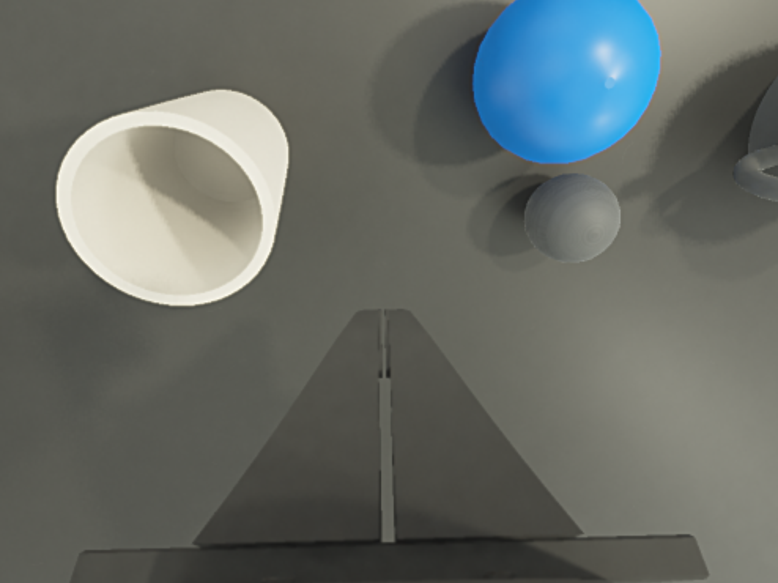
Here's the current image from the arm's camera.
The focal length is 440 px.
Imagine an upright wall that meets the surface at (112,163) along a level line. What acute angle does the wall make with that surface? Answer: 1°.
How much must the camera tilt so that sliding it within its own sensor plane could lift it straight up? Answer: 59°.
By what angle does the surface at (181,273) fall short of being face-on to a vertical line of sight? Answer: 89°.
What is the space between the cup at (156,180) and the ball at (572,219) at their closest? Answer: 4.5 inches.
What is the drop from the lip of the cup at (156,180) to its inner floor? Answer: 3.3 inches.
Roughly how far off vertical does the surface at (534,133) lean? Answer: 40°.
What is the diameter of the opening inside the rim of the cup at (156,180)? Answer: 2.0 inches.
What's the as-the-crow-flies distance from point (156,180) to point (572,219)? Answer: 6.9 inches.
